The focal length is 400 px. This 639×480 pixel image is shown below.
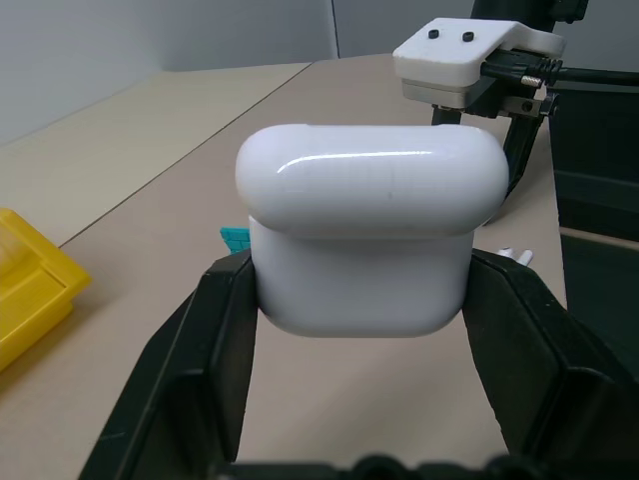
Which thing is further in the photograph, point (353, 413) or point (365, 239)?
point (353, 413)

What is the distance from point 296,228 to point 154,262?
0.247 metres

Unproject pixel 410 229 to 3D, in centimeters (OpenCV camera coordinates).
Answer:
(1.7, -0.2, 7.3)

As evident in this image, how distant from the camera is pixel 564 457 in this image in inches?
2.54

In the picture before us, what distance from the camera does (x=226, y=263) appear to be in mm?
87

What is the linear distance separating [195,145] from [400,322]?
45.0 cm

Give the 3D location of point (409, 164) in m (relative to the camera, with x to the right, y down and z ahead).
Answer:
(0.016, -0.014, 0.069)

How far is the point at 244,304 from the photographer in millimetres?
82

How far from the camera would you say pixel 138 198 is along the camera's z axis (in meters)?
0.387

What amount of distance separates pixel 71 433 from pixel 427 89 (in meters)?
0.248

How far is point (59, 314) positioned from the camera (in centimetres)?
23.6

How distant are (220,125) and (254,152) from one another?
0.492 m

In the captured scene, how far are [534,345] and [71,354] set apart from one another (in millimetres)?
248

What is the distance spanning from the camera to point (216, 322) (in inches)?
2.64

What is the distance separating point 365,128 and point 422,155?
1.2cm

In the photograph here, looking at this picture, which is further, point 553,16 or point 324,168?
point 553,16

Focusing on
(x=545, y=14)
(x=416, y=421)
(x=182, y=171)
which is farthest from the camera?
(x=182, y=171)

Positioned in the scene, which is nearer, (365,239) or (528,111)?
(365,239)

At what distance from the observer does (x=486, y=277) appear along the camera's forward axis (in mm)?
84

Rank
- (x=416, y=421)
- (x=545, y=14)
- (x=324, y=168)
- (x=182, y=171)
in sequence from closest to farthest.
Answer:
(x=324, y=168) → (x=416, y=421) → (x=545, y=14) → (x=182, y=171)

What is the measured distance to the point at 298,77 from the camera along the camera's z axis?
67.4 cm

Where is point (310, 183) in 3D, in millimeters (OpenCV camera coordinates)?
(-1, -10, 69)

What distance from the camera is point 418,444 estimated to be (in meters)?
0.155
